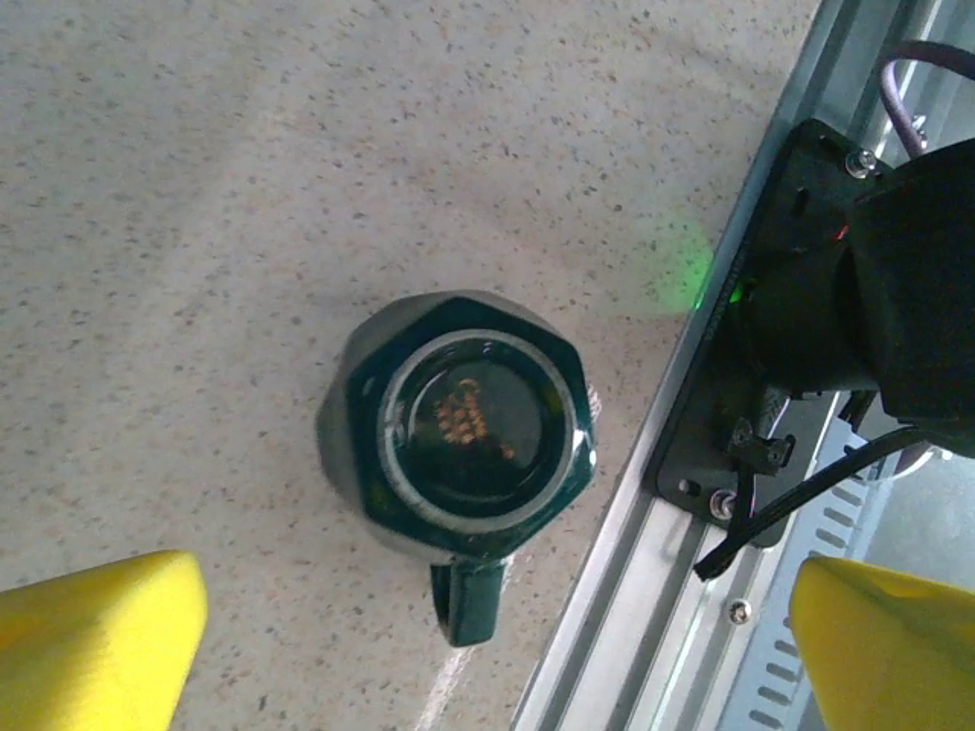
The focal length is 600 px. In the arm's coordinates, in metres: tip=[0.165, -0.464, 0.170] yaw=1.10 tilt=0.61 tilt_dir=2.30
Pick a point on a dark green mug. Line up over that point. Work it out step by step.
Dark green mug: pixel (466, 422)
Where the gripper would land: (451, 532)
Offset right in the image ~ 0.003 m
Offset up in the image ~ 0.024 m
Image right, in the arm's axes = (cos(yaw), sin(yaw)) = (cos(1.10), sin(1.10)) = (0.454, 0.891)
Image up, in the arm's axes = (-sin(yaw), cos(yaw)) = (-0.891, 0.454)
Move = offset right * image right + offset up * image up = 0.003 * (0.454, 0.891) + 0.024 * (-0.891, 0.454) = (-0.020, 0.014) m
New position = tip + move = (0.165, -0.464) + (-0.020, 0.014) = (0.145, -0.450) m
Distance to move = sqrt((-0.020)**2 + 0.014**2) = 0.024 m
Lined up before moving (within 0.02 m)? 0.024 >= 0.02, so no
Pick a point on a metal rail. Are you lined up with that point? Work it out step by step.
Metal rail: pixel (640, 609)
Where the gripper would land: (451, 532)
Offset right in the image ~ 0.104 m
Offset up in the image ~ -0.058 m
Image right, in the arm's axes = (cos(yaw), sin(yaw)) = (cos(1.10), sin(1.10)) = (0.454, 0.891)
Image up, in the arm's axes = (-sin(yaw), cos(yaw)) = (-0.891, 0.454)
Move = offset right * image right + offset up * image up = 0.104 * (0.454, 0.891) + (-0.058) * (-0.891, 0.454) = (0.099, 0.066) m
New position = tip + move = (0.165, -0.464) + (0.099, 0.066) = (0.264, -0.398) m
Distance to move = sqrt(0.099**2 + 0.066**2) = 0.119 m
Lined up (within 0.02 m)? 0.119 >= 0.02, so no
